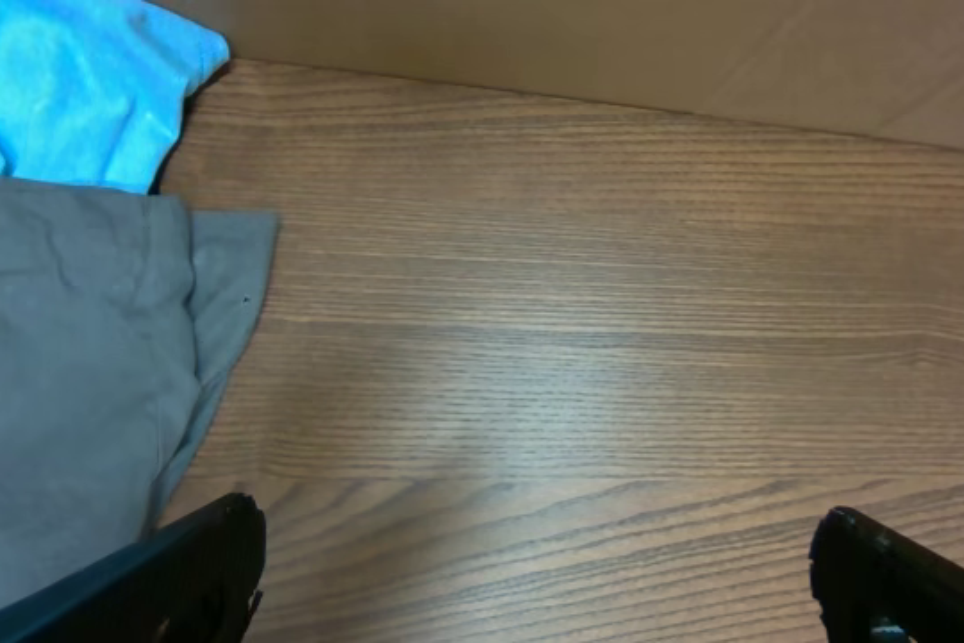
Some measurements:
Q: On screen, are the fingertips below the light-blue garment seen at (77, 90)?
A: yes
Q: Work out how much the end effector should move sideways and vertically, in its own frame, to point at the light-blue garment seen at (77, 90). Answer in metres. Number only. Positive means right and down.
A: (-0.250, -0.049)
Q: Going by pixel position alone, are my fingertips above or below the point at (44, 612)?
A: above
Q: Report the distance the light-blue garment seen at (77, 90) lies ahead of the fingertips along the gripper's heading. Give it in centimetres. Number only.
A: 26.0
